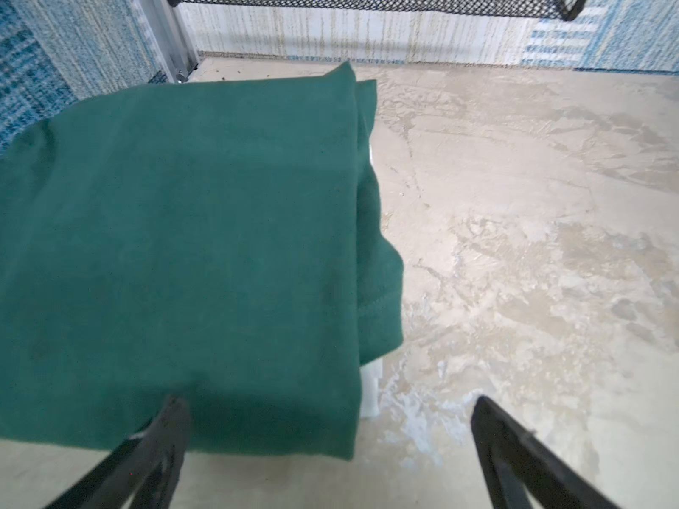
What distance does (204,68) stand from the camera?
346mm

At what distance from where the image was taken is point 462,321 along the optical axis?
0.568 feet

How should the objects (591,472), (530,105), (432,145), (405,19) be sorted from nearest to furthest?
(591,472)
(432,145)
(530,105)
(405,19)

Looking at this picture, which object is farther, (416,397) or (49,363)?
(416,397)

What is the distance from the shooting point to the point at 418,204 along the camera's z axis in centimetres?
22.2

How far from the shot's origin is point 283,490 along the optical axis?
13.1 cm

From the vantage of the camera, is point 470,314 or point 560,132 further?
point 560,132

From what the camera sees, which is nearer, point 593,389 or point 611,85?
point 593,389

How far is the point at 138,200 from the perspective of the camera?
140mm

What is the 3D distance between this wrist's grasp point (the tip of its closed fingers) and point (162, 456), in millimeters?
49

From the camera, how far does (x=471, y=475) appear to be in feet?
0.444

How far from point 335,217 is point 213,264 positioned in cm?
5.7

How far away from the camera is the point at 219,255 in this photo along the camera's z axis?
4.84 inches

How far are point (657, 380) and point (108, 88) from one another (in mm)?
503

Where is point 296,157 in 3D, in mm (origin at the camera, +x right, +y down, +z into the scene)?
(-23, -48, 147)

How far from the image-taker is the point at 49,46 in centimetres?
23.9

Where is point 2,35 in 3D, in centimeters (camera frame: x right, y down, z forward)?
(-26.1, -15.9, 20.7)

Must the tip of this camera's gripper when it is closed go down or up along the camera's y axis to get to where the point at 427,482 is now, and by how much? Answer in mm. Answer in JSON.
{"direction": "down", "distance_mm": 48}

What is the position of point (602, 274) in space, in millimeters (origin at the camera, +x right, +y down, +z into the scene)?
(171, 12, 191)

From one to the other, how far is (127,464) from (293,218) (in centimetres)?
9.3

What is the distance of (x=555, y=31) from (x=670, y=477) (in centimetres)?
39.6

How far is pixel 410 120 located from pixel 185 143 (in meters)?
0.211

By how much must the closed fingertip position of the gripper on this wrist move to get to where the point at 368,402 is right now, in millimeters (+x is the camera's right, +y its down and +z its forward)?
(18, 23, 53)

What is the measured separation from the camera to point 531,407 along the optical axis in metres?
0.150

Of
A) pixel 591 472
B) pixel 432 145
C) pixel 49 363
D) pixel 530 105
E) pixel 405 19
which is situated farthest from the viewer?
pixel 405 19

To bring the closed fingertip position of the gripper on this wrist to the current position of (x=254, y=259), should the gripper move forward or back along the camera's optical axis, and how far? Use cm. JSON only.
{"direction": "forward", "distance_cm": 2.6}

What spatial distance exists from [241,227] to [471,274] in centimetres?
14.7
